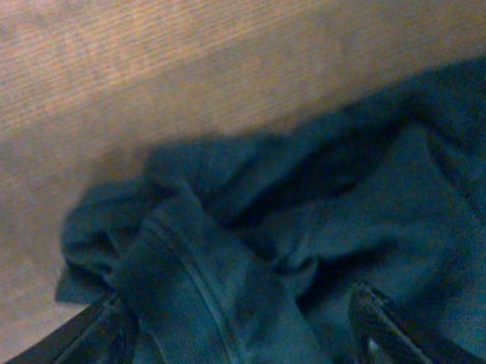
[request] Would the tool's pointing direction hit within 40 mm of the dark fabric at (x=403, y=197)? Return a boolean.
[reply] false
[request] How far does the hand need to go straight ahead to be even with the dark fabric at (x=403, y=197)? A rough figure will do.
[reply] That'd be 0.05 m.
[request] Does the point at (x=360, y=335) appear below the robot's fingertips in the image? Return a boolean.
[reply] True.
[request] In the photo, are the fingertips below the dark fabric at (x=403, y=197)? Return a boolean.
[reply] True.
